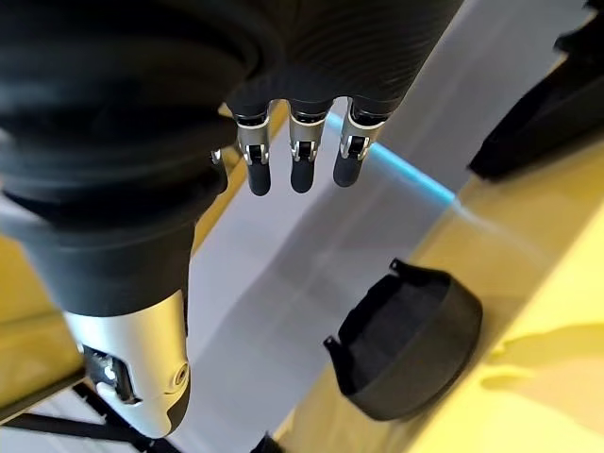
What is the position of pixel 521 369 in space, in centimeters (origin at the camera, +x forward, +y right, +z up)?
(14.3, 11.3, -6.2)

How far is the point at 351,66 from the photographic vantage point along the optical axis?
0.250ft

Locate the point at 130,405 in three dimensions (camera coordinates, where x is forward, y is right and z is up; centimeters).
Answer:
(7.8, -4.1, -4.3)

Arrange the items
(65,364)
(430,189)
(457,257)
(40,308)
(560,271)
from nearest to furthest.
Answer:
(560,271), (457,257), (40,308), (65,364), (430,189)

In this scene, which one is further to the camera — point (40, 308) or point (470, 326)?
point (40, 308)

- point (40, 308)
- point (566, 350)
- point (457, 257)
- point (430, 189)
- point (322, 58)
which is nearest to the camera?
point (322, 58)

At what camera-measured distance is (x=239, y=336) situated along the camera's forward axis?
0.851m

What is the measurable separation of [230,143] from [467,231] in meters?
0.350

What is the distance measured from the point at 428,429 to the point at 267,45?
20.9 centimetres

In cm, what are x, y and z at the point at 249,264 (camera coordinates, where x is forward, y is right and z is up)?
(85.6, -10.7, -6.8)

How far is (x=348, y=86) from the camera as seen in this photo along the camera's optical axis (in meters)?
0.084

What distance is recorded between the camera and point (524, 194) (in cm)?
26.8

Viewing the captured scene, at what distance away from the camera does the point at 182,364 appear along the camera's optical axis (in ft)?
0.266

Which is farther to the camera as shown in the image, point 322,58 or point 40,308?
point 40,308

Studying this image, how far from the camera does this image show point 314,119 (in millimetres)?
154

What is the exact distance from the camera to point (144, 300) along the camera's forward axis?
6.4 centimetres

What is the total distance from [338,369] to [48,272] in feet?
0.862

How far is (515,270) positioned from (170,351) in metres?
0.225

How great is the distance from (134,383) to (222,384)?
877 millimetres

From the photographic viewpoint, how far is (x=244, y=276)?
0.857 metres

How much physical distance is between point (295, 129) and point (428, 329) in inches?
5.49

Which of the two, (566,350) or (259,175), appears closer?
(566,350)

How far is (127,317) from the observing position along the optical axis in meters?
0.065
